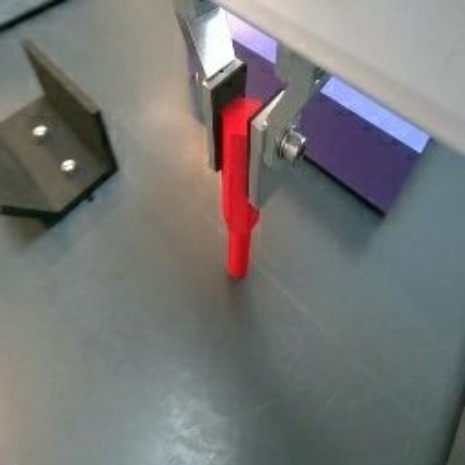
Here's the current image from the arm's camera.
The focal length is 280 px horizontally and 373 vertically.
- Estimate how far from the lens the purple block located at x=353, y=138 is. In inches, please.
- roughly 8.3 in
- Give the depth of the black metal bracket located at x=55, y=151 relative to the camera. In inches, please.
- roughly 10.0 in
